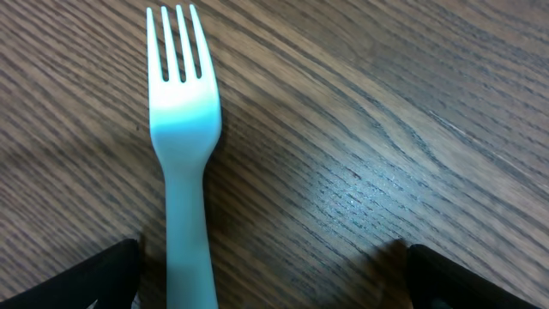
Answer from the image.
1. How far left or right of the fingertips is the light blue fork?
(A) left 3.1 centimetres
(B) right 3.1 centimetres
(A)
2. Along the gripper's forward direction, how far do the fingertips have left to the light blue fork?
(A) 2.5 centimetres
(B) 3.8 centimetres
(A)
